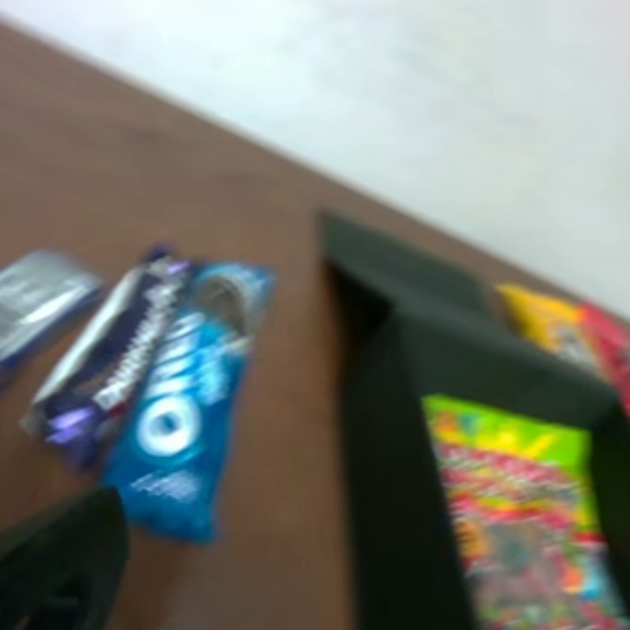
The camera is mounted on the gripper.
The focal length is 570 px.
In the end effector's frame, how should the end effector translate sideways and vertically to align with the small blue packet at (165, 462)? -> Left by 9 cm, then down by 8 cm
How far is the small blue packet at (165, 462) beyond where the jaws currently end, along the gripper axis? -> 11 cm
